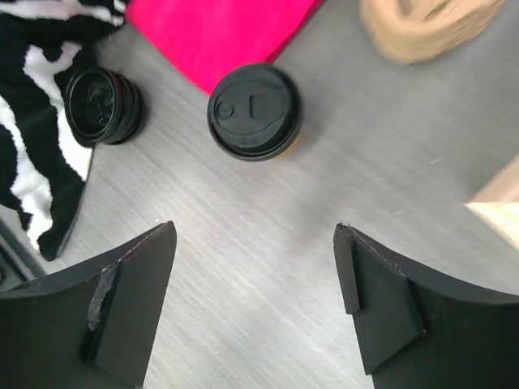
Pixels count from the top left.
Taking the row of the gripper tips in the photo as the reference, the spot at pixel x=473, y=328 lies below it.
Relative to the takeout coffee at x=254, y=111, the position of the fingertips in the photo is lower.
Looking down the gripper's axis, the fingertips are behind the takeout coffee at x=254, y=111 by 6 inches.
